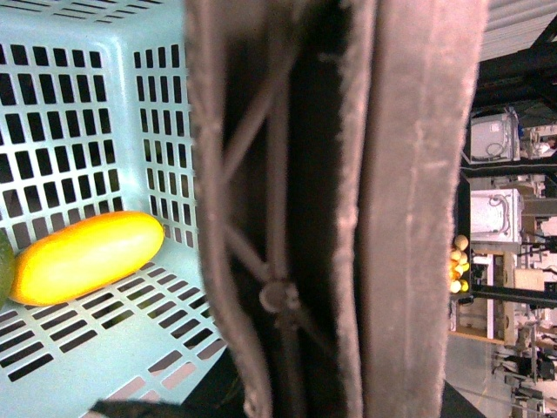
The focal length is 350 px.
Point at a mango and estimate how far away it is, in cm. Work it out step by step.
Pixel: (87, 258)
Opposite edges: (70, 224), (98, 288)
Span in the image = √((98 - 70)² + (288 - 224)²) = 70 px
Real span ≈ 5.6 cm
Distance from the camera = focal length · real span / span in the image = 350 · 5.6 / 70 = 28.0 cm
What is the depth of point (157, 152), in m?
0.320
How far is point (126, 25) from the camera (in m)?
0.270
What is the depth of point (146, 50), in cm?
28.2
